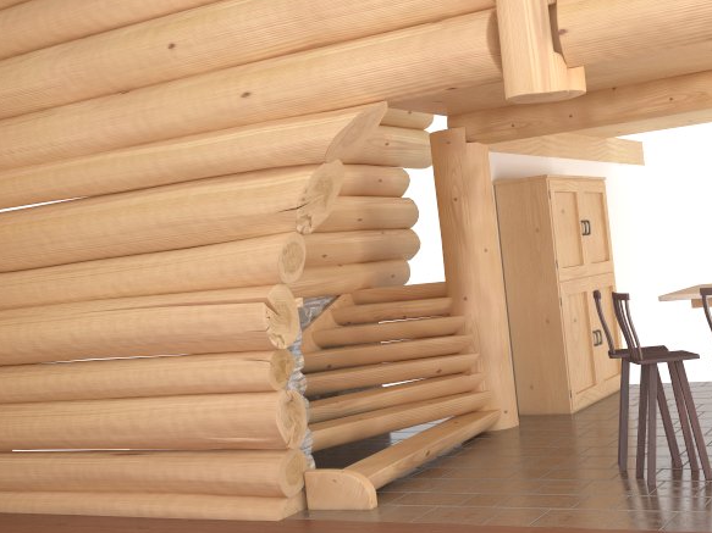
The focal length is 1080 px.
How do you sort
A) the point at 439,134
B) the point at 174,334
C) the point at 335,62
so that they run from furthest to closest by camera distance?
the point at 439,134 → the point at 174,334 → the point at 335,62

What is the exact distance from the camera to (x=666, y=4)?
596 centimetres

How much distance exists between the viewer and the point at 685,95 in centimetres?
921

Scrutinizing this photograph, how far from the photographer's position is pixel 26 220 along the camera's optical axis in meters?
8.74

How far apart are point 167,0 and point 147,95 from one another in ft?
2.32

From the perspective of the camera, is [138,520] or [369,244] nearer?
[138,520]

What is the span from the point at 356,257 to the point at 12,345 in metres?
3.62

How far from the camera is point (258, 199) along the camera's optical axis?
24.9ft

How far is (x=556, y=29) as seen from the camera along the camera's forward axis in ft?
21.1

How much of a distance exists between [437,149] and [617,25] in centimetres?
433

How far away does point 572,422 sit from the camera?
33.5 feet

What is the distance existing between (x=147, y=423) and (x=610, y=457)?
3552 millimetres

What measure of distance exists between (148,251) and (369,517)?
2.66 meters

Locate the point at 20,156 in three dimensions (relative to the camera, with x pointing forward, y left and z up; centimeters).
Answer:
(869, 267, 88)

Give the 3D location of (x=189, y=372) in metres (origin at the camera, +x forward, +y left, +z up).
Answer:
(7.89, 1.20, -0.77)

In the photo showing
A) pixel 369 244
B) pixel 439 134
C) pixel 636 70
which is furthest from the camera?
pixel 369 244

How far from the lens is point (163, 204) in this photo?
8.01 metres

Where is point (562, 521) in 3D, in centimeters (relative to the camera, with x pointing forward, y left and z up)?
(663, -127, -157)

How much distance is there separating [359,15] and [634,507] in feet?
11.8

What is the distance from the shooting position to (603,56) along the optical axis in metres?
6.30

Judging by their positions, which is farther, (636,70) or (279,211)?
(636,70)

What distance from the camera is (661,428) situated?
9.39 meters

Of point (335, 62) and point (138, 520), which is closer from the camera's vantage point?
point (335, 62)
